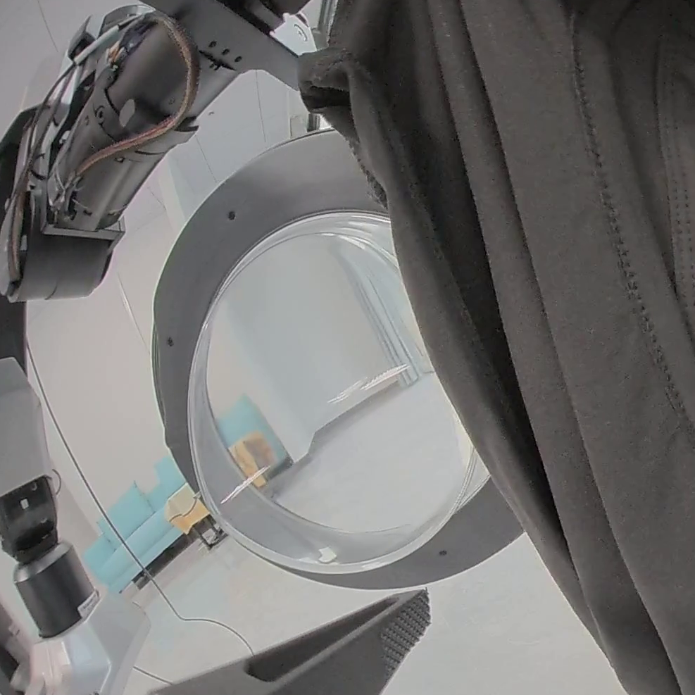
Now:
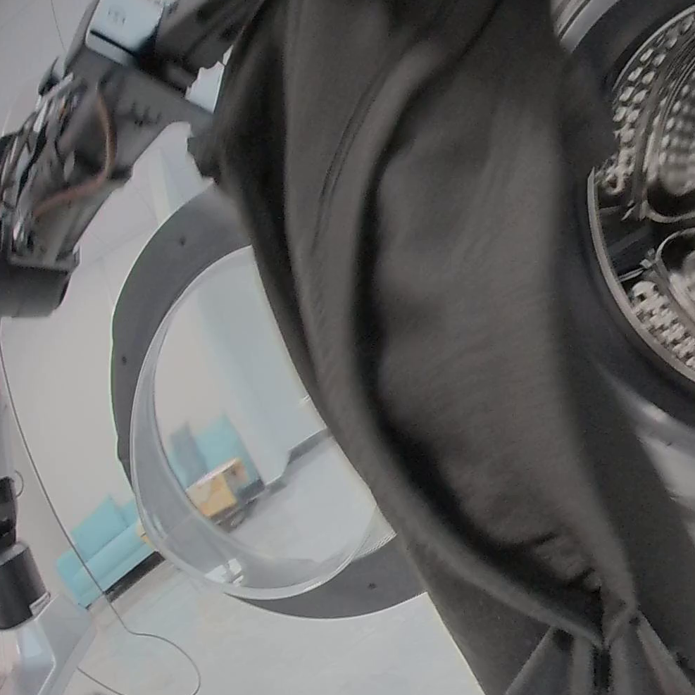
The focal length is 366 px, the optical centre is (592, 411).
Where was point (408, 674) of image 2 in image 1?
[460, 638]
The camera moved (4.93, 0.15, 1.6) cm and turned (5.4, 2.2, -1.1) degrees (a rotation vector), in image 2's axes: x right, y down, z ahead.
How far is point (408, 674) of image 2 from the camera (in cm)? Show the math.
Match in image 1: (460, 638)
Lens distortion: too large to triangulate
Depth ≈ 49.6 cm
